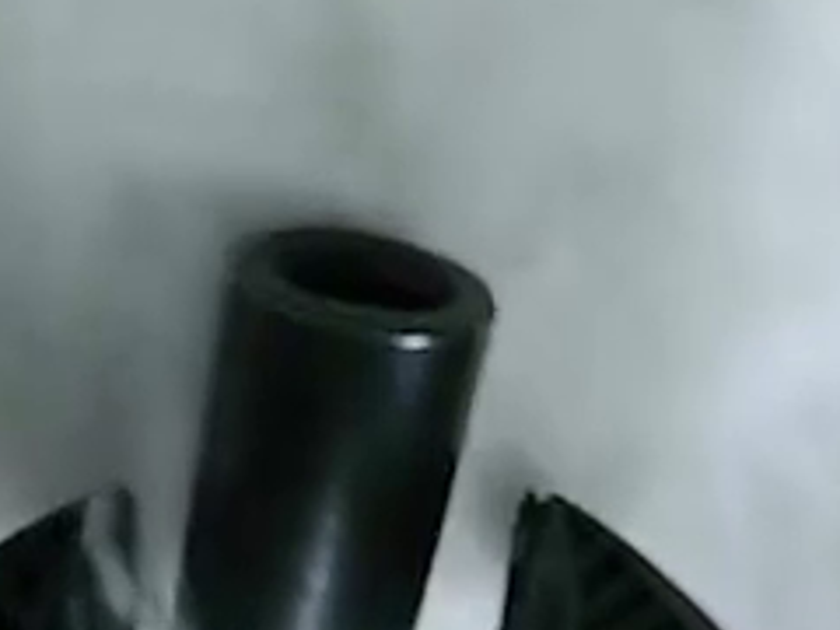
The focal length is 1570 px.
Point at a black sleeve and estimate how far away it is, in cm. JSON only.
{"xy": [323, 484], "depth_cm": 12.3}
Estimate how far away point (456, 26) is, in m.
0.126
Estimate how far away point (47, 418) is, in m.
0.139
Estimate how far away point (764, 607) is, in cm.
14.8
